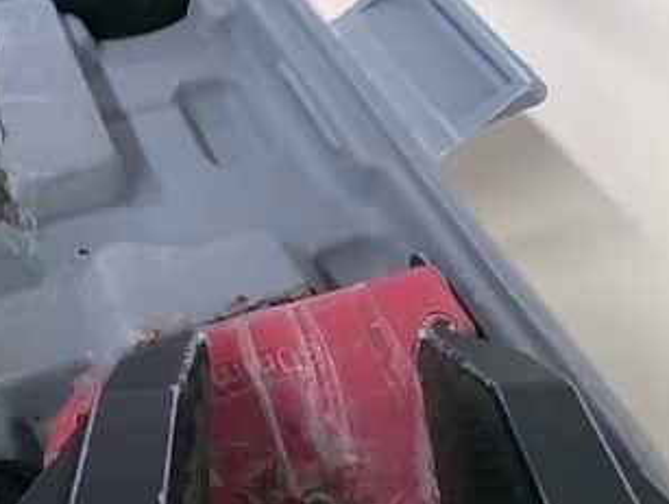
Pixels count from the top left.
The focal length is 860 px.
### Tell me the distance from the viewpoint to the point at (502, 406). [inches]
2.9 inches

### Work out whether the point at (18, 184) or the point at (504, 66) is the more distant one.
the point at (504, 66)

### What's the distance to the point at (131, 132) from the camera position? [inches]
6.0 inches

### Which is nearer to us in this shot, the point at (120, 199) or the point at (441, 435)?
the point at (441, 435)

